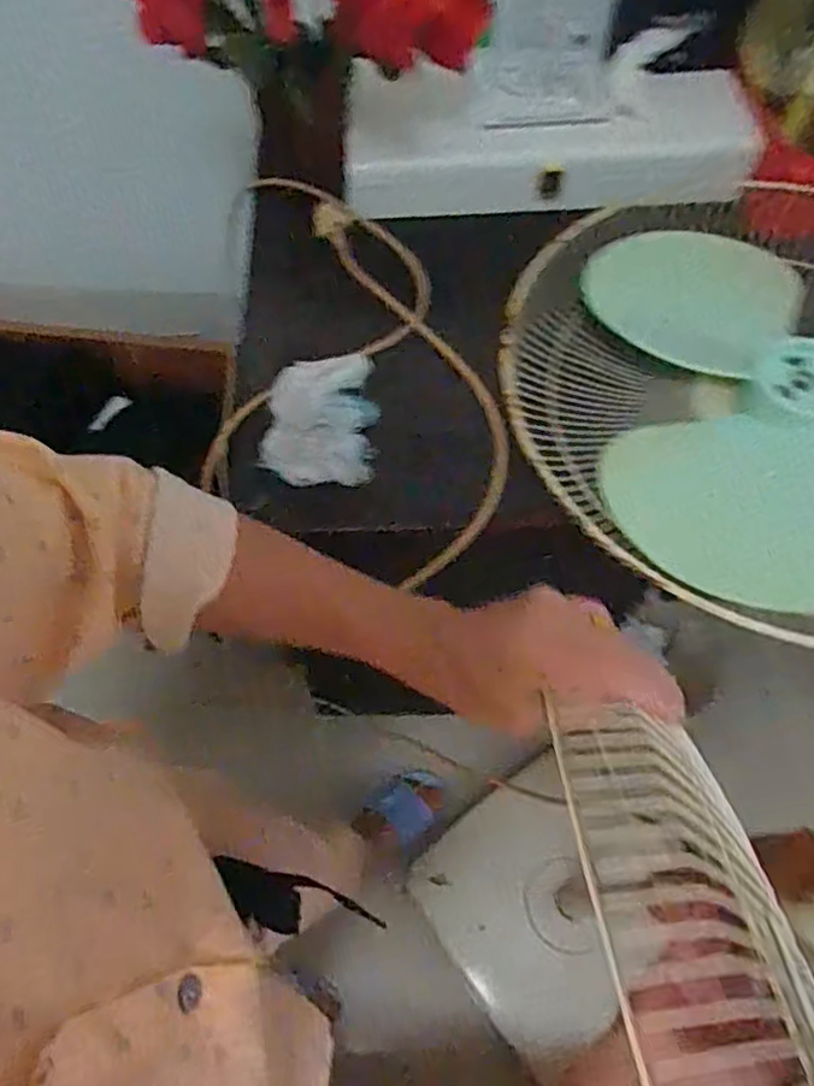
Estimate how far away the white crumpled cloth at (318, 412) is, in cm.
57.9
